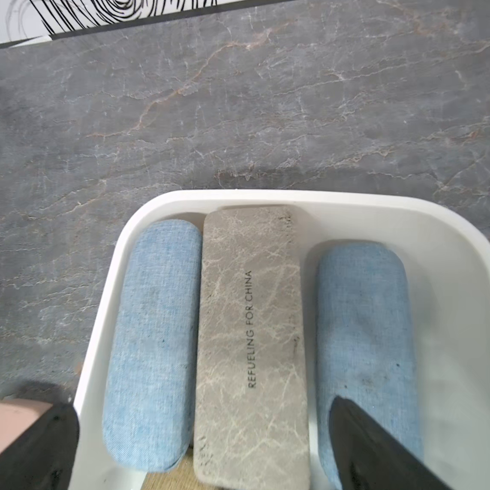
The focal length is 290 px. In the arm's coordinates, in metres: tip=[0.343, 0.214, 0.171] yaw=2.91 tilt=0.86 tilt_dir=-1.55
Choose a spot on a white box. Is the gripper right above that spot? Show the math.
White box: at (467, 271)
Going straight down, the gripper lands at: (244, 395)
Offset right in the picture ≈ 0.130 m
Offset up in the picture ≈ 0.063 m
Picture right, in the arm's axes = (cos(yaw), sin(yaw)) = (cos(2.91), sin(2.91)) = (-0.973, 0.230)
Picture up, in the arm's axes = (-sin(yaw), cos(yaw)) = (-0.230, -0.973)
Move = offset right × picture right + offset up × picture up = 0.130 × (-0.973, 0.230) + 0.063 × (-0.230, -0.973) = (-0.141, -0.031) m
New position = tip + move = (0.343, 0.214) + (-0.141, -0.031) = (0.202, 0.183) m
Length of the move = √((-0.141)² + (-0.031)²) = 0.144 m
Lined up (within 0.02 m)? 0.144 ≥ 0.02, so no
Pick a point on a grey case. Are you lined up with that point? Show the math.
Grey case: at (252, 347)
Going straight down, the gripper lands at: (244, 395)
Offset right in the picture ≈ 0.006 m
Offset up in the picture ≈ 0.025 m
Picture right, in the arm's axes = (cos(yaw), sin(yaw)) = (cos(2.91), sin(2.91)) = (-0.973, 0.230)
Picture up, in the arm's axes = (-sin(yaw), cos(yaw)) = (-0.230, -0.973)
Move = offset right × picture right + offset up × picture up = 0.006 × (-0.973, 0.230) + 0.025 × (-0.230, -0.973) = (-0.012, -0.023) m
New position = tip + move = (0.343, 0.214) + (-0.012, -0.023) = (0.331, 0.191) m
Length of the move = √((-0.012)² + (-0.023)²) = 0.026 m
Lined up (within 0.02 m)? 0.026 ≥ 0.02, so no
